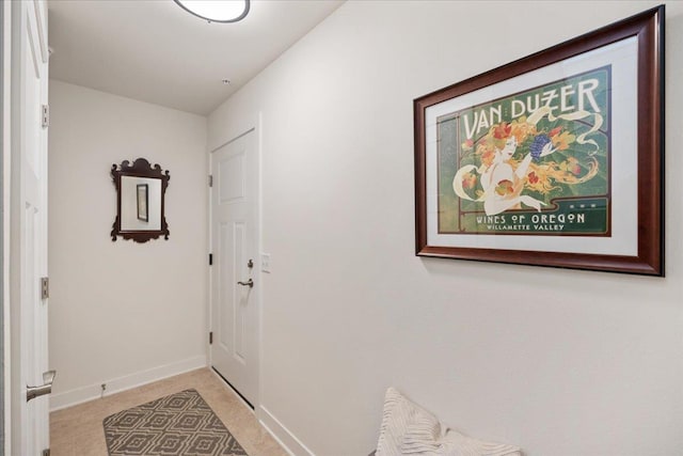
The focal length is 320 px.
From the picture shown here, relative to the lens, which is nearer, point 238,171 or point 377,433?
point 377,433

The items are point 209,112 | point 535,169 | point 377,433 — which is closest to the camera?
point 535,169

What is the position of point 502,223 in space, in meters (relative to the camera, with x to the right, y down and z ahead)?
(0.51, -0.01, 1.01)

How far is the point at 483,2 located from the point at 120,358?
342 centimetres

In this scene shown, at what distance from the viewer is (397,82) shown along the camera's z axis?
1.33 m

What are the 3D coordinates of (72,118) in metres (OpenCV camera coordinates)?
(-2.11, -0.86, 2.48)

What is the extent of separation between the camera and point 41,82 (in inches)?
54.7

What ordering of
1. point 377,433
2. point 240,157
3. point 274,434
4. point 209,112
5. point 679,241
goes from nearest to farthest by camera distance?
point 679,241 < point 377,433 < point 274,434 < point 240,157 < point 209,112

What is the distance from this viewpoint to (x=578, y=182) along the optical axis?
0.86 metres

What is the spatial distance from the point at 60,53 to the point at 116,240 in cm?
140

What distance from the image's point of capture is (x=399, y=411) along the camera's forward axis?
1.20m

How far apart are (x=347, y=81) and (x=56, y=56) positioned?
197 centimetres

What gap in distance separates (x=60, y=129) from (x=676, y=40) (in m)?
3.40

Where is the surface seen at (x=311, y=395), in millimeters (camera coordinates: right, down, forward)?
(-173, 952, 1803)

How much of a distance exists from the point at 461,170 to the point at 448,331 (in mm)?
581

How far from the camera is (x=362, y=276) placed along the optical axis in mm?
1495

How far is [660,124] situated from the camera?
0.73 meters

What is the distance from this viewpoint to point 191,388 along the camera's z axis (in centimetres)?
272

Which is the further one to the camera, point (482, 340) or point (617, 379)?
point (482, 340)

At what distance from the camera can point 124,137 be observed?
2723 millimetres

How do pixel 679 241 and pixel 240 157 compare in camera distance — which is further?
pixel 240 157

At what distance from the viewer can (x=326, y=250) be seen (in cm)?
171

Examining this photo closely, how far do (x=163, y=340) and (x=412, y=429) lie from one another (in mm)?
2656
